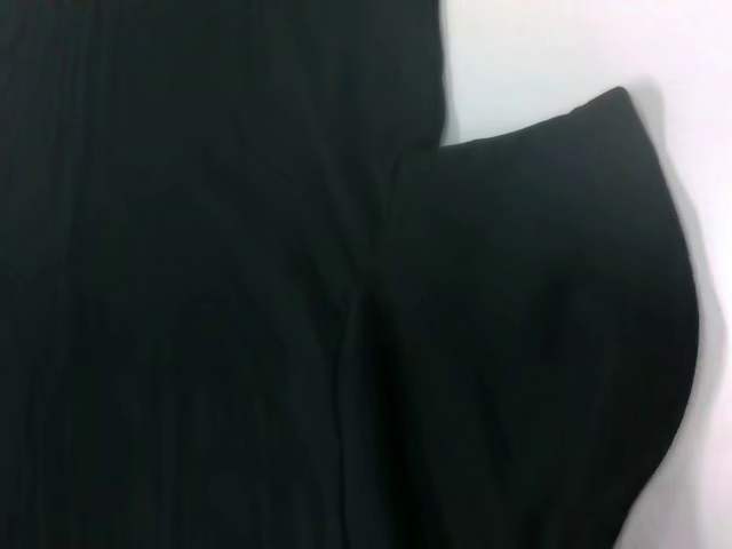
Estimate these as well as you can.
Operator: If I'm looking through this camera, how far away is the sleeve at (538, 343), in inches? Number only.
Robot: 9.2
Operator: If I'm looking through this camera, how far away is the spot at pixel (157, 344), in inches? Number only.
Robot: 13.3
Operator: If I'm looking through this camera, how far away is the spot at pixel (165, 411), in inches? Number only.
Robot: 12.7
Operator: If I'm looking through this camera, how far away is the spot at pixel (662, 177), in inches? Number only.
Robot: 8.9
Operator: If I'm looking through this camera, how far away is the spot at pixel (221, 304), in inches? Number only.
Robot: 12.6
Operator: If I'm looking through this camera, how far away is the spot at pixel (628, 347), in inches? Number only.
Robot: 8.5
